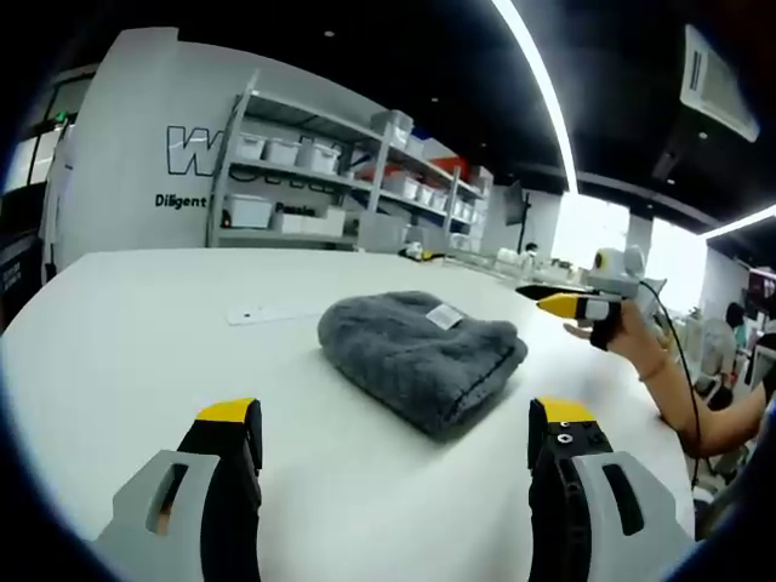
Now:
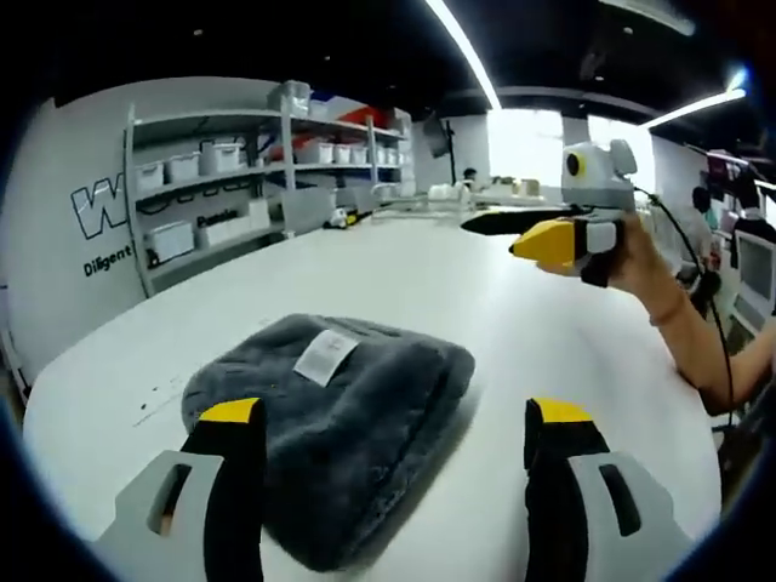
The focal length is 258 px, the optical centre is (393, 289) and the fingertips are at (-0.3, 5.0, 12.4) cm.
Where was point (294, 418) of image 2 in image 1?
[423, 339]
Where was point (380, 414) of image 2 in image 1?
[481, 347]
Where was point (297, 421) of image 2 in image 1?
[426, 340]
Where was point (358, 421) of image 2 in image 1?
[470, 345]
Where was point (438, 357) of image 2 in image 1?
[515, 332]
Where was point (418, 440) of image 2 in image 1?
[498, 372]
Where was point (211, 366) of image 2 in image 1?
[360, 297]
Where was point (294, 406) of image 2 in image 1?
[424, 333]
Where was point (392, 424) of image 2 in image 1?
[485, 356]
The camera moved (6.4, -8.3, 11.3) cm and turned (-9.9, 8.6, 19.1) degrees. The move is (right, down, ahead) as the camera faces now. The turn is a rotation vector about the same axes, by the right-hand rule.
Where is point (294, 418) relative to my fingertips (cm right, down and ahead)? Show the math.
Same point in image 1: (423, 339)
Lens distortion: too large to triangulate
Estimated depth ≈ 13.8 cm
Right of the camera ≈ -6.2 cm
Down from the camera ≈ 8.1 cm
Offset = (right, down, depth) − fingertips = (-6.2, 8.1, 13.8) − (-0.3, 5.0, 12.4) = (-5.9, 3.1, 1.4) cm
Between the fingers? no
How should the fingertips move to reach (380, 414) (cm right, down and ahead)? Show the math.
Same point in image 1: (481, 347)
Lens distortion: small
Corrected for the turn = (481, 347) rotated by (9.9, -8.6, -19.1) degrees = (445, 277)
Disparity in y = 277 − 414 = -137 px
Pixels from centre = 277 − 289 = -12 px
Depth = (focal length × move down − pixels from centre × move ahead) ÷ disparity = (258 × (-8.3) − (-12) × 11.3) ÷ (-137) = (-2141.4 − (-135.6)) ÷ (-137) = -2005.8 ÷ (-137) = 14.6 cm
Right of the camera ≈ -0.8 cm
Down from the camera ≈ 7.7 cm
Offset = (right, down, depth) − fingertips = (-0.8, 7.7, 14.6) − (-0.3, 5.0, 12.4) = (-0.5, 2.7, 2.2) cm
Between the fingers? no
